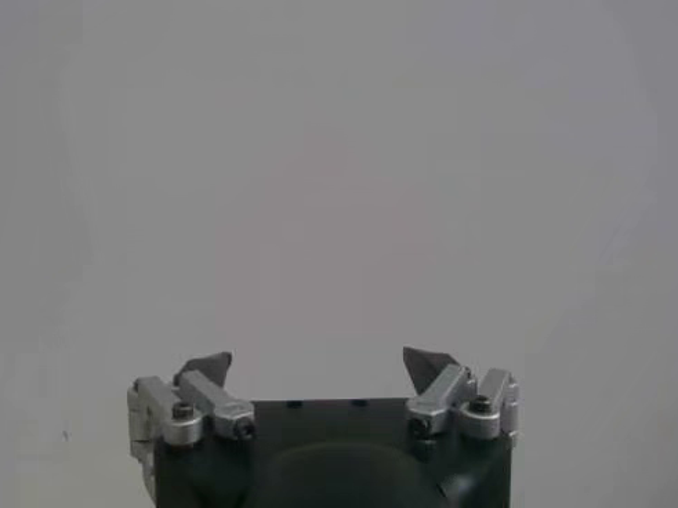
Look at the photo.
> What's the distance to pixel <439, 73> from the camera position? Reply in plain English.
The range from the camera to pixel <439, 73> is 55.1 cm.
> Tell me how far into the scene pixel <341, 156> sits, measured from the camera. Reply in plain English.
Pixel <341, 156> sits 53.4 cm from the camera.
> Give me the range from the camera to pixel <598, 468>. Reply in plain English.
The range from the camera to pixel <598, 468> is 48.5 cm.
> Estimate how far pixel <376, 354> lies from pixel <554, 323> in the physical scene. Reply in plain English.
Measured point to point, pixel <554, 323> and pixel <376, 354> are 19.5 cm apart.
